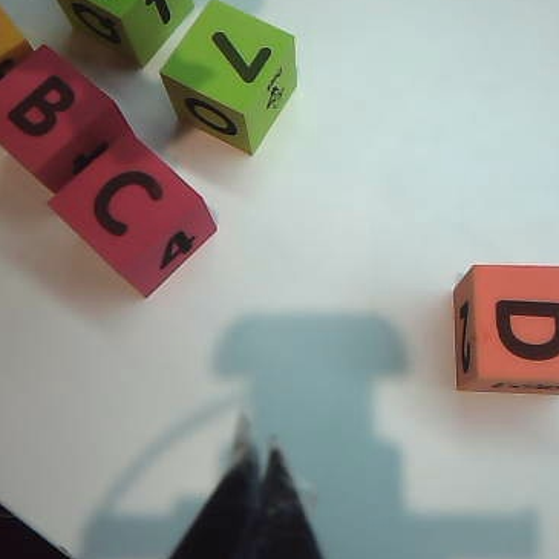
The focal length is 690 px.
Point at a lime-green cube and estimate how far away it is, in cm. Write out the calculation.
Pixel: (230, 74)
Edge pixels: (179, 45), (285, 103)
Span in pixels = √((285 - 179)² + (103 - 45)²) = 121 px
Actual span ≈ 6.6 cm
Depth = focal length · actual span / span in pixels = 690 · 6.6 / 121 = 37.6 cm
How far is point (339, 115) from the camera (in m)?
0.392
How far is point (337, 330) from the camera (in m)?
0.350
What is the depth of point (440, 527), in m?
0.318
